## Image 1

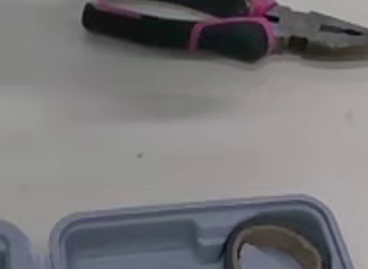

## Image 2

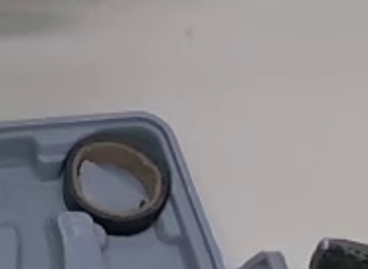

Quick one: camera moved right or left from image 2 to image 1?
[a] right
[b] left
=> b
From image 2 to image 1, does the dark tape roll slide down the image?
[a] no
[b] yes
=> b
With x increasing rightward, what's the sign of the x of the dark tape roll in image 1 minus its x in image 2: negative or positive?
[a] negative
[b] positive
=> b
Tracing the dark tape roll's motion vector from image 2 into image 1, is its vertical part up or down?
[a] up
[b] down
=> b
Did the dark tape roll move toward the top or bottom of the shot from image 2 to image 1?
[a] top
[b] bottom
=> b
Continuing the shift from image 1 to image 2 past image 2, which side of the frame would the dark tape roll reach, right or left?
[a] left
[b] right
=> a
